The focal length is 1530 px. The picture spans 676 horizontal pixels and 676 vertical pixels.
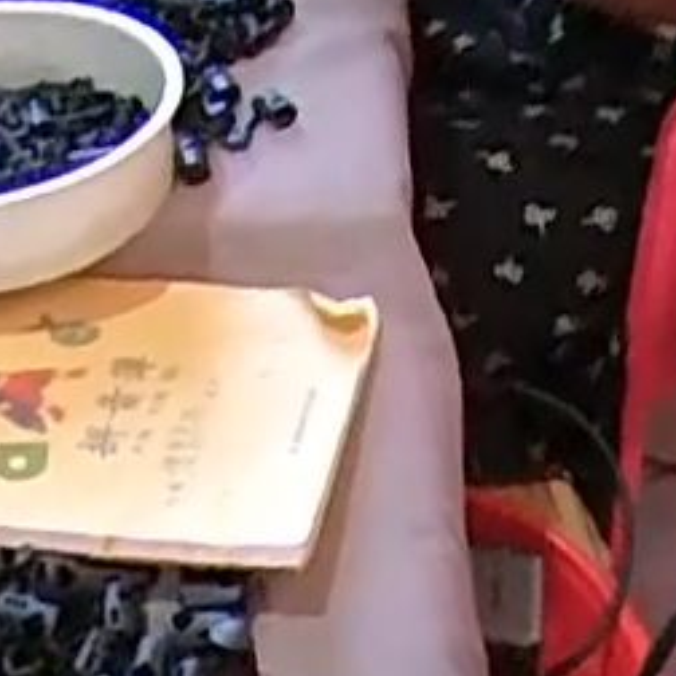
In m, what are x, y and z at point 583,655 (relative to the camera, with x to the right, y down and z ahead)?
(0.111, 0.143, 0.686)

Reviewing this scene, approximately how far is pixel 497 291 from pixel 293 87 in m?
0.198

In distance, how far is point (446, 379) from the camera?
56.8 centimetres

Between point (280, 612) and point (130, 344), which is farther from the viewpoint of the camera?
point (130, 344)

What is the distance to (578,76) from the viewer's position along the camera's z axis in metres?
0.863

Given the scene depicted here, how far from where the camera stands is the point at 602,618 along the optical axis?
0.697 m

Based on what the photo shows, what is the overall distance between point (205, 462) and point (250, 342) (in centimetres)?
6.7

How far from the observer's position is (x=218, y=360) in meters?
0.534

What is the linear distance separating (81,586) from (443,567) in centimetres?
11.1

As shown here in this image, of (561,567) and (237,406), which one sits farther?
(561,567)

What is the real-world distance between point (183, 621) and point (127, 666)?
0.074 ft

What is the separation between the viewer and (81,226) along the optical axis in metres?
0.562

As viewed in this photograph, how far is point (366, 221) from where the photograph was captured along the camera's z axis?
0.602 m

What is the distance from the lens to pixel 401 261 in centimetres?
59.3

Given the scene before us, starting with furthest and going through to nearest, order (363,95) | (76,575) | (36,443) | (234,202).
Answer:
(363,95) → (234,202) → (36,443) → (76,575)

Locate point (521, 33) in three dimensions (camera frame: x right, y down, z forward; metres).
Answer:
(0.105, -0.173, 0.872)

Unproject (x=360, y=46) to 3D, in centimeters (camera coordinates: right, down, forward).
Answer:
(1.1, -13.7, 72.3)

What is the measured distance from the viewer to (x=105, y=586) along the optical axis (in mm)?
446

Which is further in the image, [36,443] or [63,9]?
[63,9]

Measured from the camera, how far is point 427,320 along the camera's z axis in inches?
22.81

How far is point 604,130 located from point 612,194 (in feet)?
0.122

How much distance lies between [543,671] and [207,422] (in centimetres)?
24.9

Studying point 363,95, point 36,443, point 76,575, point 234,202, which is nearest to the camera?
point 76,575
